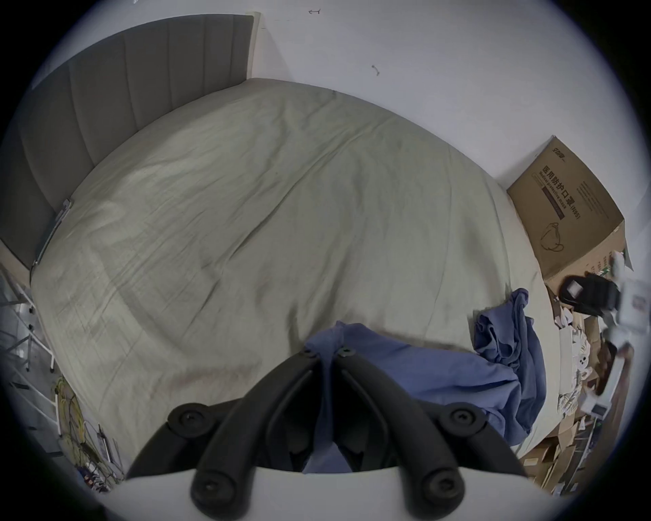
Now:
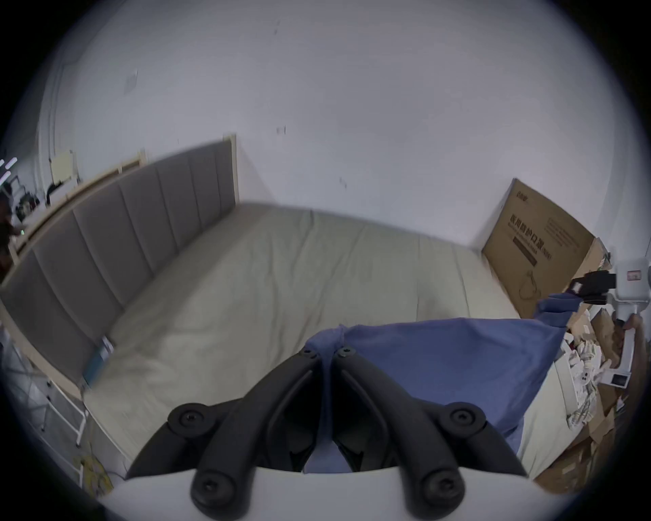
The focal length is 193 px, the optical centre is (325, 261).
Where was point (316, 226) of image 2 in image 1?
[338, 99]
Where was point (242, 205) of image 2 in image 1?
[253, 79]
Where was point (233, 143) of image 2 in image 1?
[256, 20]
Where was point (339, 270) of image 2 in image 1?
[363, 133]
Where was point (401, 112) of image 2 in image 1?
[452, 23]
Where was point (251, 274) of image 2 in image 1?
[254, 118]
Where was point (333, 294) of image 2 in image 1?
[355, 147]
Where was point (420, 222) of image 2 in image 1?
[451, 133]
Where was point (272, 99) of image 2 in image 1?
out of view
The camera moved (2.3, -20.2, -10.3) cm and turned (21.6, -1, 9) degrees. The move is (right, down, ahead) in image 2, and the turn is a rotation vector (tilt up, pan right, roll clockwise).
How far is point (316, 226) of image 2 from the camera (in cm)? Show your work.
In image 1: (338, 99)
Lens distortion: too large to triangulate
Estimated depth ≈ 85.3 cm
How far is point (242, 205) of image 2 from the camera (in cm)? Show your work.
In image 1: (253, 79)
Lens distortion: too large to triangulate
Estimated depth ≈ 96.8 cm
